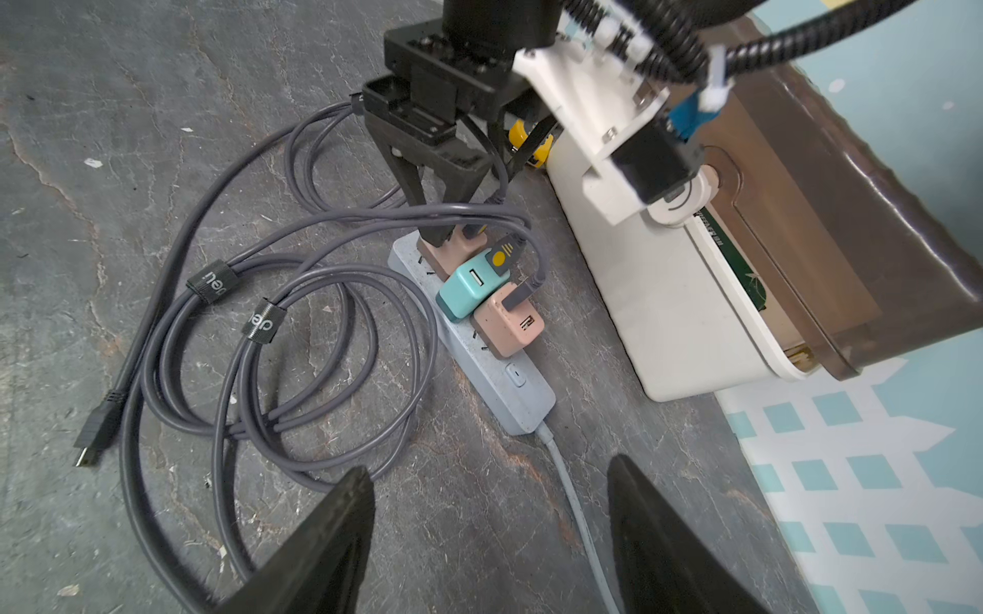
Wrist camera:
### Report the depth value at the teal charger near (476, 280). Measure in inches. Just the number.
9.2

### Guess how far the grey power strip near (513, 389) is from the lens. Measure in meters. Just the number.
0.265

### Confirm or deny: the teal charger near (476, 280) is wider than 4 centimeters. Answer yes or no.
no

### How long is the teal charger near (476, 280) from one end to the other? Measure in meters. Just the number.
0.061

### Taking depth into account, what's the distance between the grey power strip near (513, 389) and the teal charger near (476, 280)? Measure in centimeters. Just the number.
8.7

